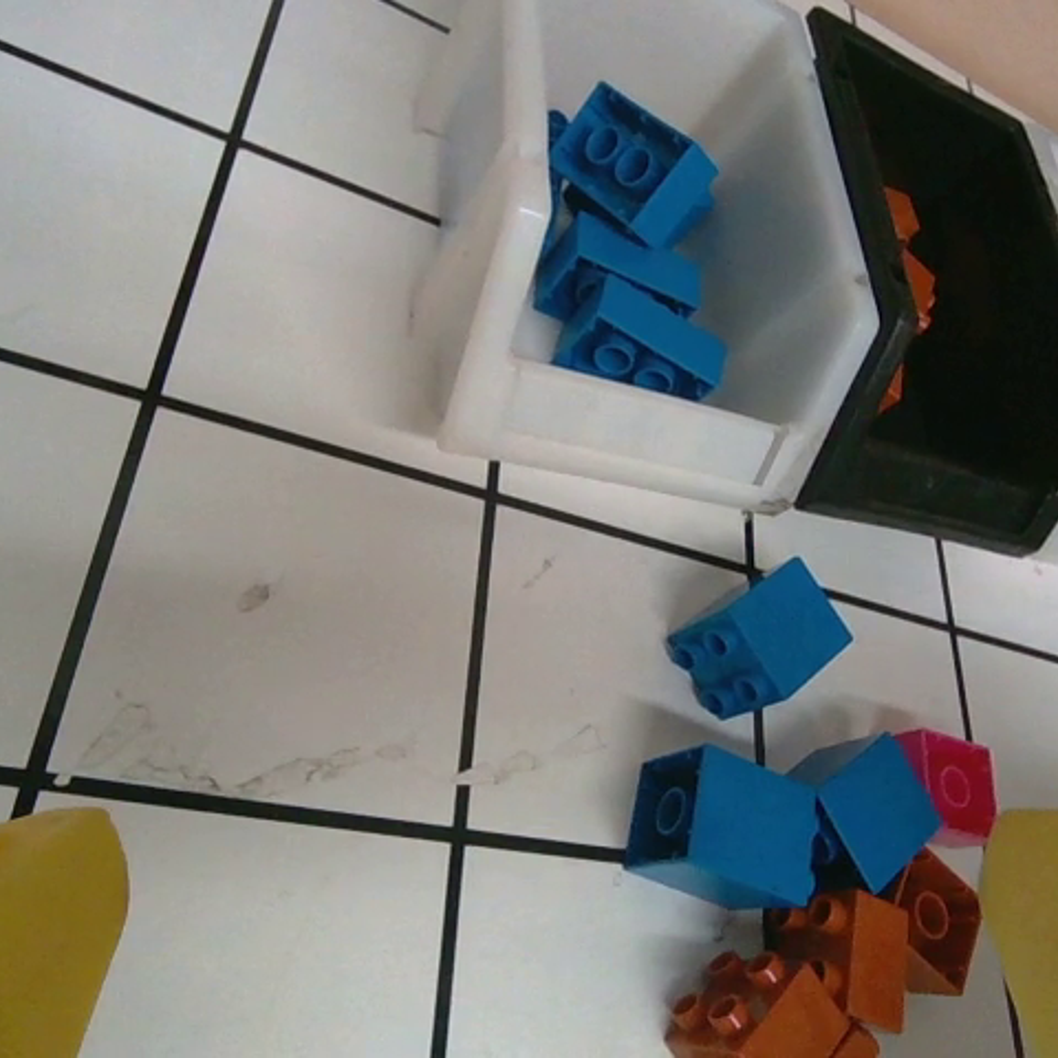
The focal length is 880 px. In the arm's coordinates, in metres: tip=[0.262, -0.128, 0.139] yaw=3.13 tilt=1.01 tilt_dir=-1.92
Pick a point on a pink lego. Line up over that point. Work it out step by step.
Pink lego: pixel (946, 783)
Going straight down, the gripper lands at: (274, 908)
Offset right in the image ≈ 0.203 m
Offset up in the image ≈ 0.042 m
Image right, in the arm's axes = (cos(yaw), sin(yaw)) = (cos(3.13), sin(3.13)) = (-1.000, 0.012)
Image up, in the arm's axes = (-sin(yaw), cos(yaw)) = (-0.012, -1.000)
Move = offset right × image right + offset up × image up = 0.203 × (-1.000, 0.012) + 0.042 × (-0.012, -1.000) = (-0.204, -0.040) m
New position = tip + move = (0.262, -0.128) + (-0.204, -0.040) = (0.058, -0.168) m
Distance to move = √((-0.204)² + (-0.040)²) = 0.208 m
Lined up to begin with (within 0.02 m)? 0.208 ≥ 0.02, so no
